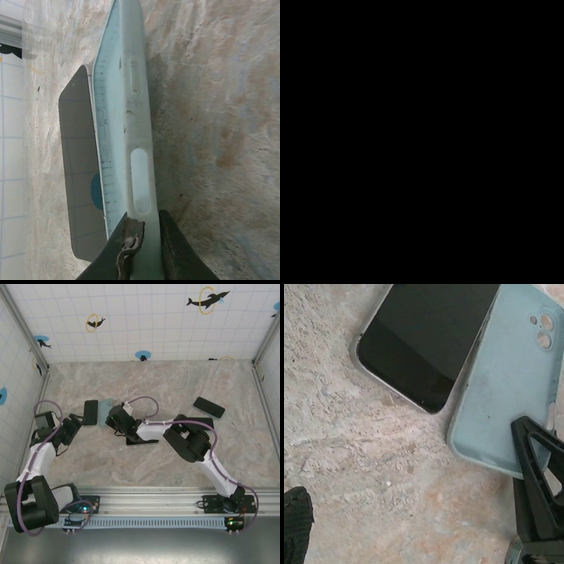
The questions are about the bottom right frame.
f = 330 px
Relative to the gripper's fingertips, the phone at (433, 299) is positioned 1.1 cm left, 3.2 cm up and 13.3 cm forward.
